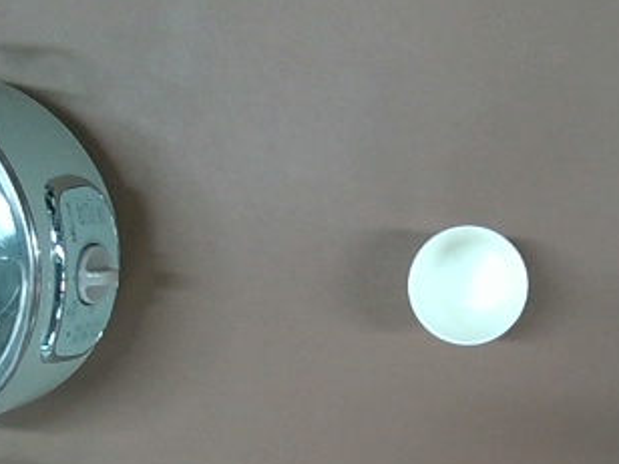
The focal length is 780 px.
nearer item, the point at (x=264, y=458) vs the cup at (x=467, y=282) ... the cup at (x=467, y=282)
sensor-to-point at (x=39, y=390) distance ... 55.5 cm
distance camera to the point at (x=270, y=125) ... 59.6 cm
